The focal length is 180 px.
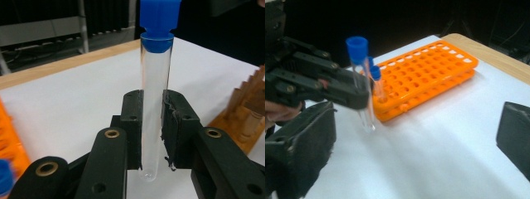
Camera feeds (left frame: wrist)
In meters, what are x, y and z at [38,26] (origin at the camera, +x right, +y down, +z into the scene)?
(-0.803, -0.619, 1.539)

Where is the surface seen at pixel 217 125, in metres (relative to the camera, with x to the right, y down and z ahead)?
(0.137, 0.042, 0.288)

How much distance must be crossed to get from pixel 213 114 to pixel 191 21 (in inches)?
36.45

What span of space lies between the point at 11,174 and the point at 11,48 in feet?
7.058

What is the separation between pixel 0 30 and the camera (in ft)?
4.538

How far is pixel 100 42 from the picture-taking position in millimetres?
2253

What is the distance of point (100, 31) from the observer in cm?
242.5

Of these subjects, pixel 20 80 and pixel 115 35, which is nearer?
pixel 20 80

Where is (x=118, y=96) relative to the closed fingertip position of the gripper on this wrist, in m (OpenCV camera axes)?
(-0.040, -0.013, 0.245)

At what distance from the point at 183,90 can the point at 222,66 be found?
0.611ft

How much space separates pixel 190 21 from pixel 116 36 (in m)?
1.520

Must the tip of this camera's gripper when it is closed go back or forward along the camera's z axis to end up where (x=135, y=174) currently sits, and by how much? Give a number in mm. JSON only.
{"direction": "forward", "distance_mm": 115}

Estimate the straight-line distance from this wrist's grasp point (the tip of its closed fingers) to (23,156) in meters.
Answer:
0.153

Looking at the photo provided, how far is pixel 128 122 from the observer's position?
77mm

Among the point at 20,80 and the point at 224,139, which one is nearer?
the point at 224,139

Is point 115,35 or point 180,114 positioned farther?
point 115,35

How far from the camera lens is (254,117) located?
0.758ft

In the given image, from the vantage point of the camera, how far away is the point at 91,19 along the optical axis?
7.394 ft

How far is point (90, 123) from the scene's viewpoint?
294 mm

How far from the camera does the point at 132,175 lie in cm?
22.7

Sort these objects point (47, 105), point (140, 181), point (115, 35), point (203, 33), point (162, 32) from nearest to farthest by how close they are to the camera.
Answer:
point (162, 32) → point (140, 181) → point (47, 105) → point (203, 33) → point (115, 35)

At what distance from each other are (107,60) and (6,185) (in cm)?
40.8

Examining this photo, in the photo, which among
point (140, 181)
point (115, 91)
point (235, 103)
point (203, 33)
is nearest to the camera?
point (140, 181)

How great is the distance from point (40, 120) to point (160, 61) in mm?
282

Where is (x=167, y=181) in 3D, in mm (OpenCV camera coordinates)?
(44, 102, 223)

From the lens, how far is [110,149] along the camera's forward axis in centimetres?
6.2

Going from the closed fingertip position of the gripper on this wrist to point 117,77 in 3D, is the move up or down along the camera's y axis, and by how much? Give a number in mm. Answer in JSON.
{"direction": "up", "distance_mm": 58}
